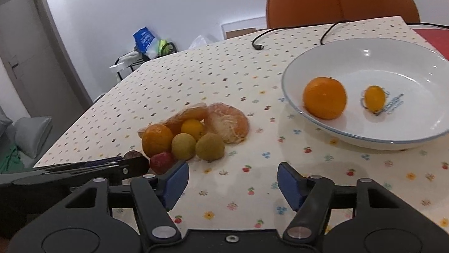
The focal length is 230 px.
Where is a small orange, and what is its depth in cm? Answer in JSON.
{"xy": [324, 95], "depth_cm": 19.3}
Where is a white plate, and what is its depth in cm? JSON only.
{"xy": [427, 102], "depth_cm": 17.8}
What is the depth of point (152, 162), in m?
0.208
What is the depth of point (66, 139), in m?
0.358
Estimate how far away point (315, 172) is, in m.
0.172
